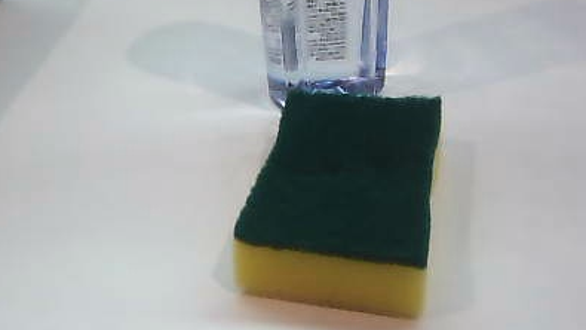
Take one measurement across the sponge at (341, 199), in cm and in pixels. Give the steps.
Physical size ≈ 6.6 cm
Edge pixels: (251, 191), (427, 208)
Size in pixels = sqrt((427 - 251)^2 + (208 - 191)^2) = 177 px
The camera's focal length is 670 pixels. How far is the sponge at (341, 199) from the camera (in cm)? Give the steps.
Distance from the camera = focal length * physical size / size in pixels = 670 * 6.6 / 177 = 25.0 cm
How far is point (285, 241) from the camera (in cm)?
24.3
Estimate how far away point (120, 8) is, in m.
0.491
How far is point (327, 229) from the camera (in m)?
0.246
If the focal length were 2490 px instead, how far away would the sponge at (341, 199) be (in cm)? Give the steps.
Distance from the camera = focal length * physical size / size in pixels = 2490 * 6.6 / 177 = 92.8 cm
